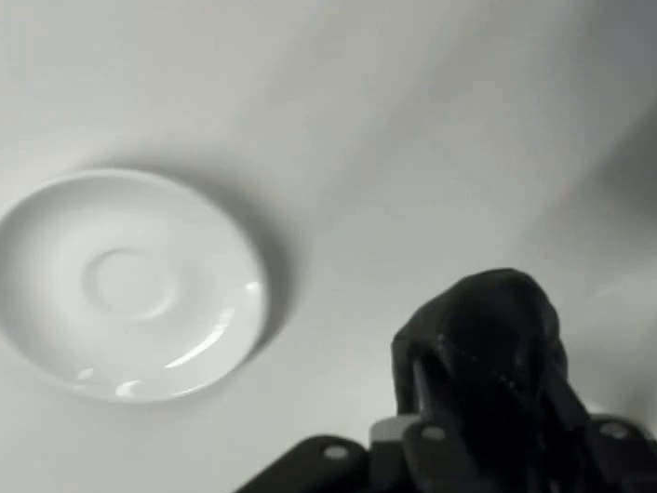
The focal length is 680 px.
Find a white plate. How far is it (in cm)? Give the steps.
Location: (123, 273)
Opposite edges: (32, 192), (218, 379)
Size in the image = √((218 − 32)² + (379 − 192)²) = 264 px
Physical size ≈ 11.9 cm
Distance = focal length × physical size / size in the image = 680 × 11.9 / 264 = 30.7 cm
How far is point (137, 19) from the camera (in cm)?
25.9
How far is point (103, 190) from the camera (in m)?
0.29
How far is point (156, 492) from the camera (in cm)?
40.8
